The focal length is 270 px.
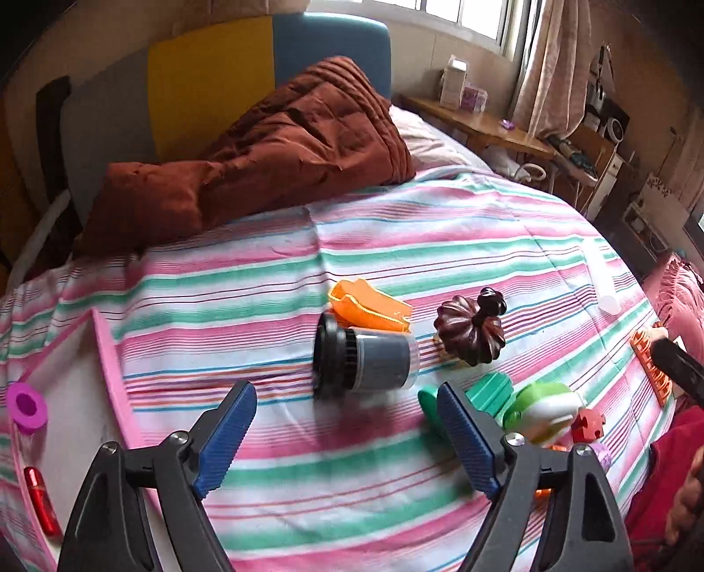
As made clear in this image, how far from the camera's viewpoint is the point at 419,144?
1.459 feet

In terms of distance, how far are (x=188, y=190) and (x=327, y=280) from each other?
0.193 meters

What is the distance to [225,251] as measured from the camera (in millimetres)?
259

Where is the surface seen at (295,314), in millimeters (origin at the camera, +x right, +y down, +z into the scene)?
(-42, 6, 222)

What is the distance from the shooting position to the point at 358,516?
13.4cm

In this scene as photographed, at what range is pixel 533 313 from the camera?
24.9 cm

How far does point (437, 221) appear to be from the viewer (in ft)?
1.047

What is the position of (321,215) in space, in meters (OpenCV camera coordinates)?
(-0.028, -0.104, 0.295)

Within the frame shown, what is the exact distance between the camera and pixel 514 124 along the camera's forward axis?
3.343 ft

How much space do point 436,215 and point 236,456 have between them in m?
0.341

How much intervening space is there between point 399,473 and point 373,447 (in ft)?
0.086

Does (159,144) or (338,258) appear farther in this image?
(159,144)

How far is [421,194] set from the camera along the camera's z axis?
335 millimetres

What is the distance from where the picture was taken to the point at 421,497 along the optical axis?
0.143 m

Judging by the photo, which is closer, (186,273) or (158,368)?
(158,368)

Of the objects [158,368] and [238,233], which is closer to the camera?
[158,368]

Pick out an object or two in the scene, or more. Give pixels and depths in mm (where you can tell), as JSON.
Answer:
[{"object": "grey cup", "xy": [367, 361], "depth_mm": 160}, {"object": "pink bin", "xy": [108, 348]}]
